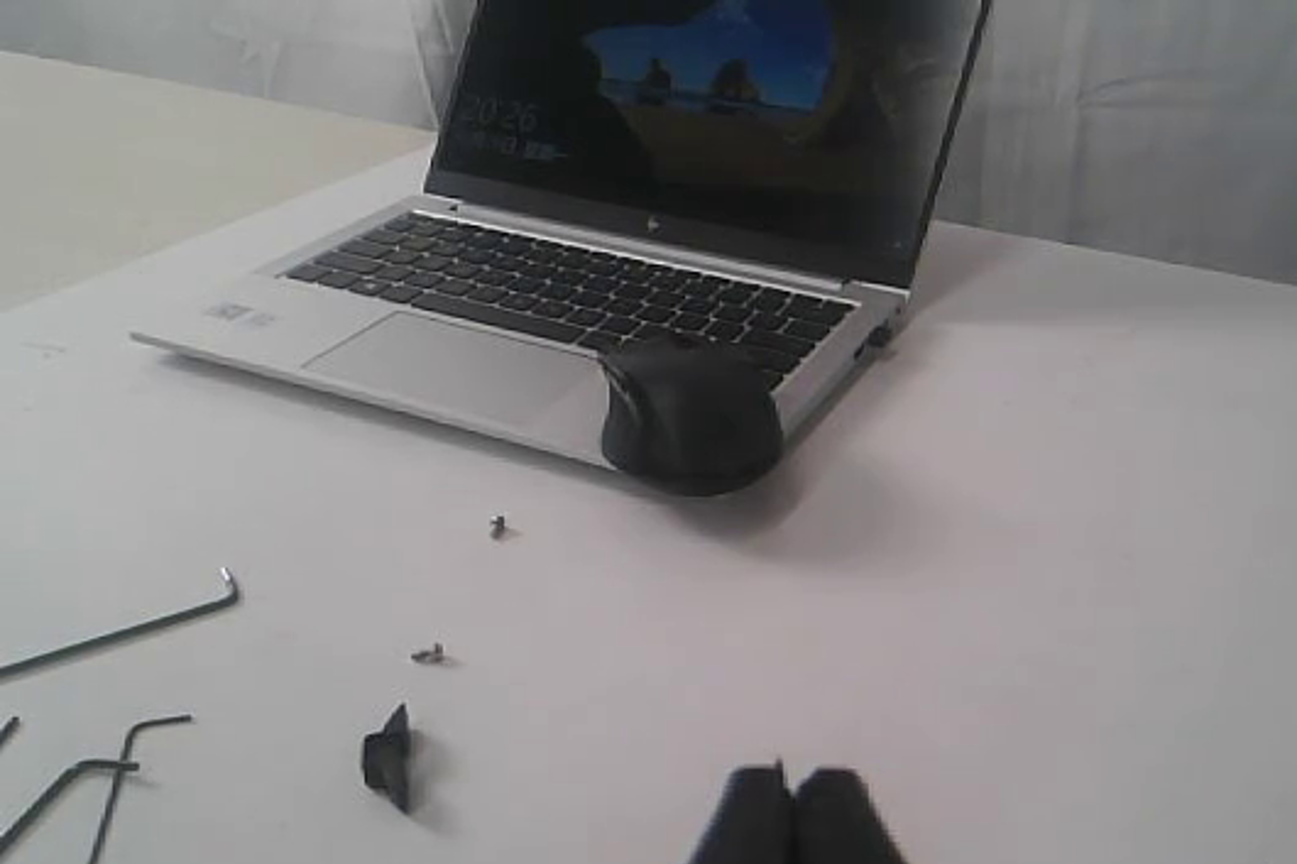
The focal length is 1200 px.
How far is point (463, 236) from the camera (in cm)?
64.7
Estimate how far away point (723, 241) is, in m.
0.64
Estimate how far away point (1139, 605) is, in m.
0.42
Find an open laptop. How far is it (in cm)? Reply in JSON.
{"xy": [637, 221], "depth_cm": 64.8}
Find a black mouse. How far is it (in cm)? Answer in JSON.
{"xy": [691, 419], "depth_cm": 44.0}
